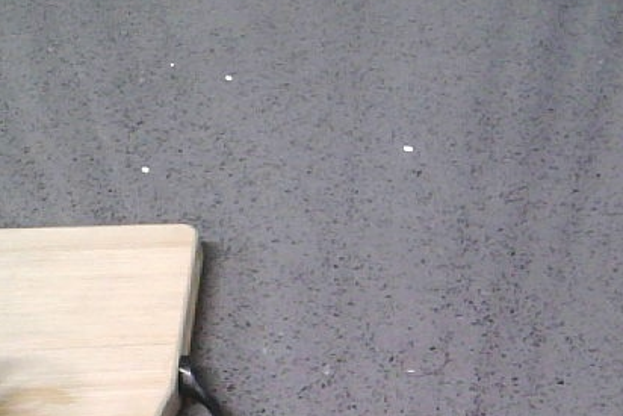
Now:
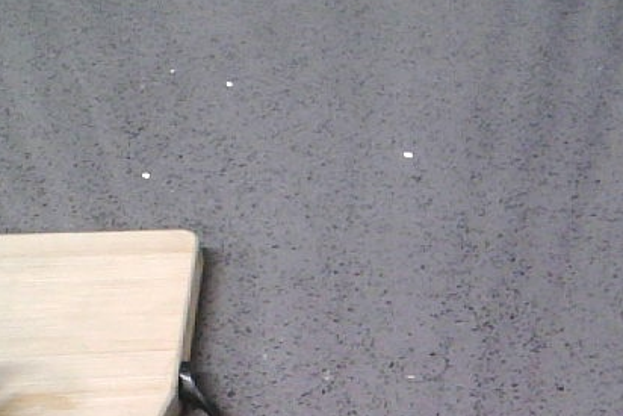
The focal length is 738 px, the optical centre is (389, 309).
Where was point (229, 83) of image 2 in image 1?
[228, 77]
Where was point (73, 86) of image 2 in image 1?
[72, 80]
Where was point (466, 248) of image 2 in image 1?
[466, 242]
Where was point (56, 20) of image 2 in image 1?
[55, 14]
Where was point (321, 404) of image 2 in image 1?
[320, 398]
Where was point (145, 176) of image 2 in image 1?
[145, 170]
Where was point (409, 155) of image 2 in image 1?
[409, 149]
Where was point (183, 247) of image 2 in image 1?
[183, 241]
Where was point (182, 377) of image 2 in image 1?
[181, 371]
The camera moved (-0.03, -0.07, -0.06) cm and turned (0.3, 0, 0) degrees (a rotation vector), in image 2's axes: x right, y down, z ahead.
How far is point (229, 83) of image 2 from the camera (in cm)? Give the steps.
In image 1: (228, 77)
Lens distortion: small
Corrected for the turn = (228, 77) rotated by (-0.3, 0, 0) degrees = (228, 81)
Parallax in y = 81 - 83 = -2 px, too small to triangulate
Estimated depth: about 49.3 cm
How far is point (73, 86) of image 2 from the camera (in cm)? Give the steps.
In image 1: (72, 80)
Lens distortion: small
Corrected for the turn = (72, 80) rotated by (-0.3, 0, 0) degrees = (73, 84)
Parallax in y = 84 - 86 = -2 px, too small to triangulate
Estimated depth: about 48.8 cm
